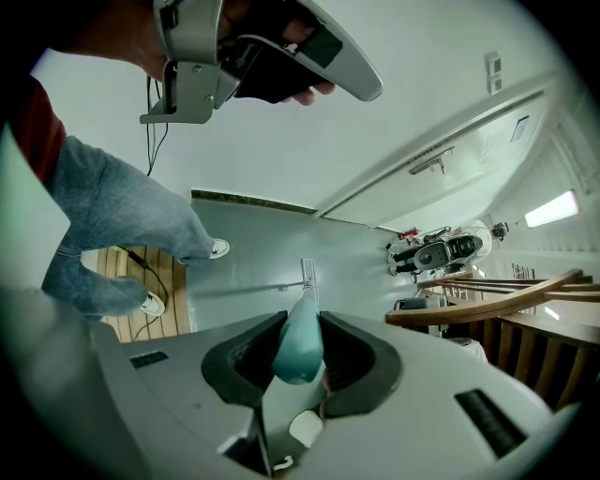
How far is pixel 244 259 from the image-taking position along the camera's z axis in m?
0.973

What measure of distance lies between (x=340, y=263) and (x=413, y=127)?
1.343 meters

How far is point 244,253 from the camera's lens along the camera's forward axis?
98.6cm

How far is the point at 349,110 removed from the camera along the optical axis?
541 mm

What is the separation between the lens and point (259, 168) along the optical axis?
0.824 m

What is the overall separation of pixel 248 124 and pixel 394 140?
34.71 inches

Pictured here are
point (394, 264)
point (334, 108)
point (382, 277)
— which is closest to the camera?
point (334, 108)

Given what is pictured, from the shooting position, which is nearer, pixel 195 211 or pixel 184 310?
pixel 184 310

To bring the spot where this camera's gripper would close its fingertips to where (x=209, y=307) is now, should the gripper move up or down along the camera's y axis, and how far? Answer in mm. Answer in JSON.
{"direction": "down", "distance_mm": 393}

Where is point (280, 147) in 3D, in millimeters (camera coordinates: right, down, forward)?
(-114, -501, 713)

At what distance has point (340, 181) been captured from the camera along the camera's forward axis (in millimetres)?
1076

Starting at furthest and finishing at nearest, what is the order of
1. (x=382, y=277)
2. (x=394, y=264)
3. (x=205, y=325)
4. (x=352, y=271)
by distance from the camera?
1. (x=394, y=264)
2. (x=382, y=277)
3. (x=352, y=271)
4. (x=205, y=325)

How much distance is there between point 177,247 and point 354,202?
4.902 feet

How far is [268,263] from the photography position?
1.061 meters

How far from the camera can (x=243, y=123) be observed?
0.534 meters

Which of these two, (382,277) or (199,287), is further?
(382,277)

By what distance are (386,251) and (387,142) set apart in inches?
73.68

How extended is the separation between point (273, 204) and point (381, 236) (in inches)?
74.58

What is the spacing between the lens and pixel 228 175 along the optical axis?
81.7cm

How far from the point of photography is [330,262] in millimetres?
1411

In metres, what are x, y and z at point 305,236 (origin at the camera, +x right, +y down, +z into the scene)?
(0.038, -0.004, 1.342)

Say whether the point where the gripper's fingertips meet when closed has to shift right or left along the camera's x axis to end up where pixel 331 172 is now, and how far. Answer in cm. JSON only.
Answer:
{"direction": "right", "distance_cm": 22.8}

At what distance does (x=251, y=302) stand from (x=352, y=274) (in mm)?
1130

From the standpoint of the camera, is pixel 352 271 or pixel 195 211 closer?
pixel 195 211

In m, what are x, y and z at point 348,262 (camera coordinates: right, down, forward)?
(0.539, 0.285, 1.561)

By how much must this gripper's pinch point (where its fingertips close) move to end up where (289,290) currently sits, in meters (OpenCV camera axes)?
(-0.087, 0.367, 0.971)

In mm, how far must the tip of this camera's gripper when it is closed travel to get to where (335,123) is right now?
841
